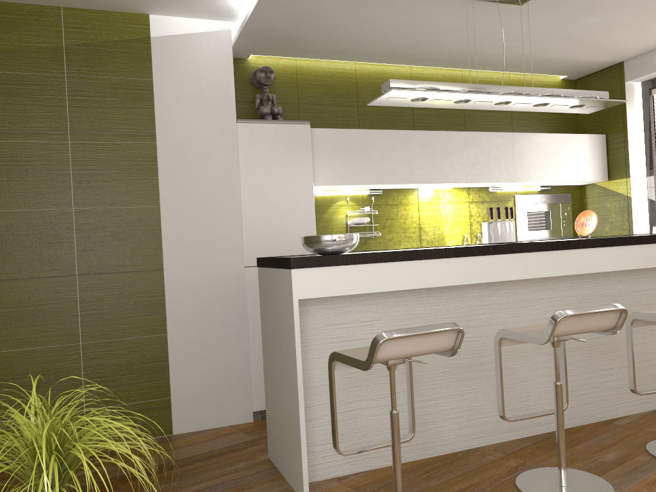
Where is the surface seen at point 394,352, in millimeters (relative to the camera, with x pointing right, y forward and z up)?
(251, 2128, -400)

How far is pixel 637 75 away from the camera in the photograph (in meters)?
4.93

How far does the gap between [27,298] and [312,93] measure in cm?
258

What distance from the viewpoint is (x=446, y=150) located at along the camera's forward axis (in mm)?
4645

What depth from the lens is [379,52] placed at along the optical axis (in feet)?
14.6

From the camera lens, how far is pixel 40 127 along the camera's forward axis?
347 cm

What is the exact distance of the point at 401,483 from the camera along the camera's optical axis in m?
2.32

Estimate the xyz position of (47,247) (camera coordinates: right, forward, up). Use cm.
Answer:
(-172, 347, -1)

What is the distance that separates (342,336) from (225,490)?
95 cm

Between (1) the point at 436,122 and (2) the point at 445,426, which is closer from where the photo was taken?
(2) the point at 445,426

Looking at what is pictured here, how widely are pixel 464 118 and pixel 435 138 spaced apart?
671 millimetres

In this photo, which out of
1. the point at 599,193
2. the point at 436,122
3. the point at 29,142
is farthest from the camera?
the point at 599,193

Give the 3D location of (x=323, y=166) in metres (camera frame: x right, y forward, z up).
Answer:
(-0.03, 4.27, 0.59)

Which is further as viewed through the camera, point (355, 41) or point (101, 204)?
point (355, 41)

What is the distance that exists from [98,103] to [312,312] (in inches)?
78.2

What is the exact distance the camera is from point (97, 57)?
3.59 m

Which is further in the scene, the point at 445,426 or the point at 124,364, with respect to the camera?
the point at 124,364

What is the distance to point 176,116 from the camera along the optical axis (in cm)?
376

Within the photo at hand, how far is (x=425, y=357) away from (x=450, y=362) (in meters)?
0.16

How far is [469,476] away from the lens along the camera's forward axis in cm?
280

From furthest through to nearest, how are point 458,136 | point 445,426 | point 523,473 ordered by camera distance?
point 458,136 → point 445,426 → point 523,473

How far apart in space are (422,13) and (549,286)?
193 cm

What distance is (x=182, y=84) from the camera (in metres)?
3.78
